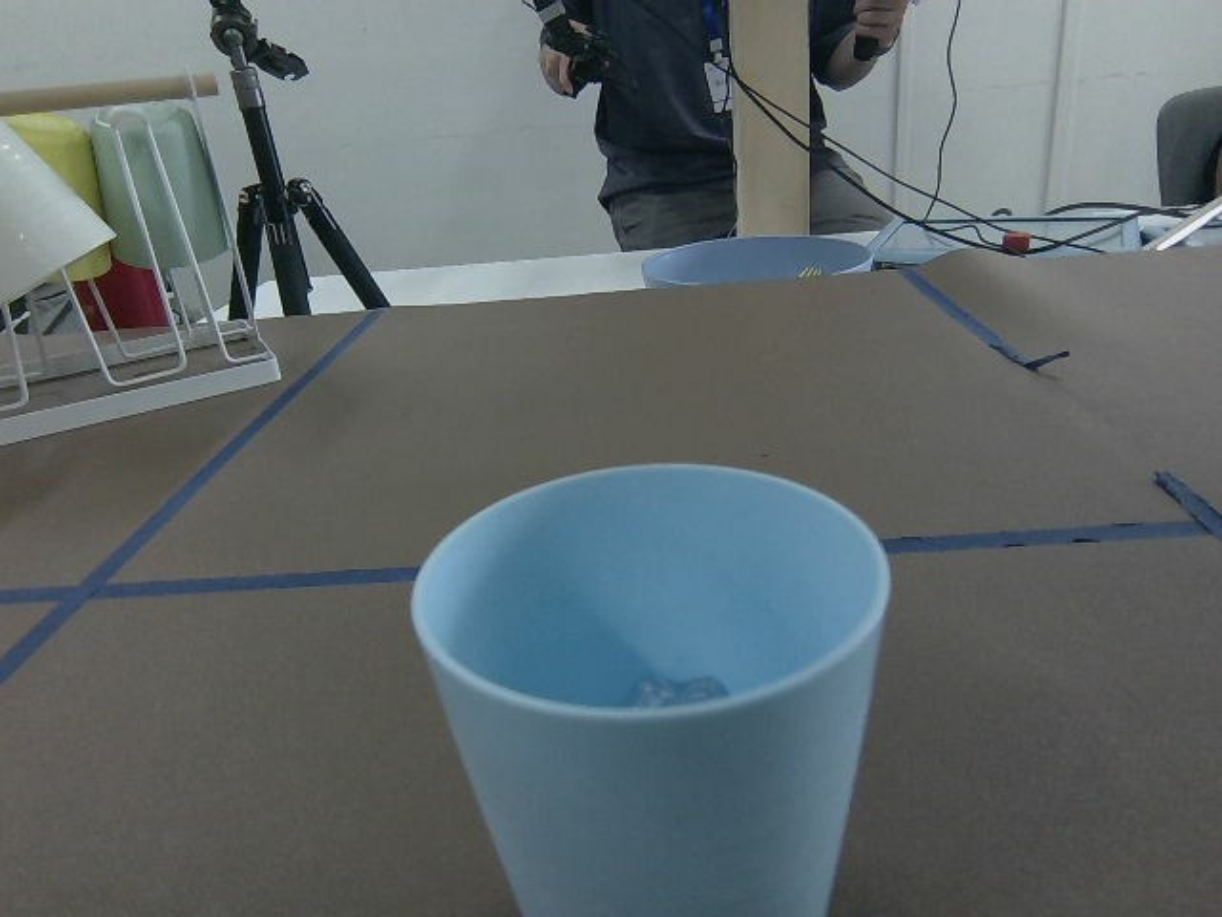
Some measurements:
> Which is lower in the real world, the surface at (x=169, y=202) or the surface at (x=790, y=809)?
the surface at (x=790, y=809)
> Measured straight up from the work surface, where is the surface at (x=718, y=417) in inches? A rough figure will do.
0 inches
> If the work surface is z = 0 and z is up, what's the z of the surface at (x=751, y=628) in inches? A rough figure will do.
2 inches
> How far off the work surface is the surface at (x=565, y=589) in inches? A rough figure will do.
3 inches
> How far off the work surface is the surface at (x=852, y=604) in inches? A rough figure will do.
3 inches
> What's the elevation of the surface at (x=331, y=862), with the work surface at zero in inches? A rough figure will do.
0 inches
